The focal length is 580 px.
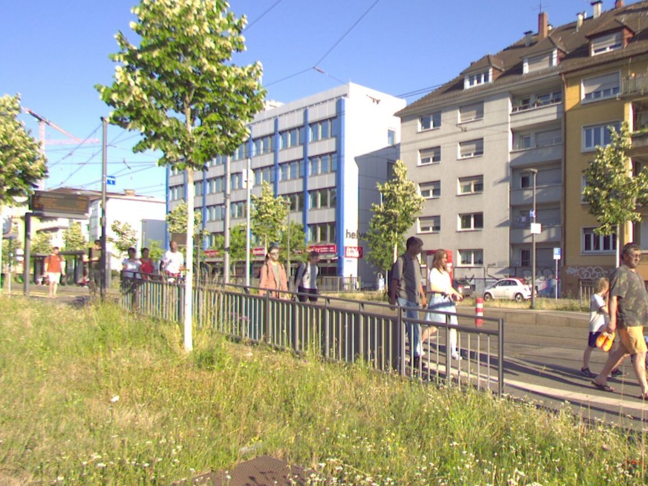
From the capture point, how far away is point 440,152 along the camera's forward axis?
151 ft

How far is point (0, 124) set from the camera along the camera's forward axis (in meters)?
15.9

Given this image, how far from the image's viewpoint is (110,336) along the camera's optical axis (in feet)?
33.0

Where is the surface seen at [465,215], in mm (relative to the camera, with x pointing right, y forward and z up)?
(10979, 44019, 2116)

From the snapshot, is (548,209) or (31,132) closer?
(31,132)

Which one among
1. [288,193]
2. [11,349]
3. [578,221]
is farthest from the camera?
[288,193]

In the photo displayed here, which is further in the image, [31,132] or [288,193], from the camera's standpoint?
[288,193]

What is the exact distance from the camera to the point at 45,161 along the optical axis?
1645cm

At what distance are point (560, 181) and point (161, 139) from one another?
36.1m

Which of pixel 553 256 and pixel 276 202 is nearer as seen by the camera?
pixel 276 202

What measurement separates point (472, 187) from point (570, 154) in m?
8.45

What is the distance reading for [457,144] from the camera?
44904 mm

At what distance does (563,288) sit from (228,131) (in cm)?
3343

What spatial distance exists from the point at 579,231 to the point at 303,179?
30.1 meters

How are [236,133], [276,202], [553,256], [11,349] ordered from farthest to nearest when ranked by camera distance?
1. [553,256]
2. [276,202]
3. [11,349]
4. [236,133]

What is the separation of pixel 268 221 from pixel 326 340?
2522 centimetres

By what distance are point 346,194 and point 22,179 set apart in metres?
40.2

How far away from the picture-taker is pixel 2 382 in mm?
7411

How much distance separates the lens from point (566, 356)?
9588 millimetres

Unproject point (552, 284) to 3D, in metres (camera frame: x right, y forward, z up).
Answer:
(15.67, 37.94, -2.74)

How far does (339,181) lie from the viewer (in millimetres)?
55262

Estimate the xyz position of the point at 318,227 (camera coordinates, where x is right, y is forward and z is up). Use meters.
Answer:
(-0.40, 57.96, 1.51)

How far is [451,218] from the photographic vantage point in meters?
44.9
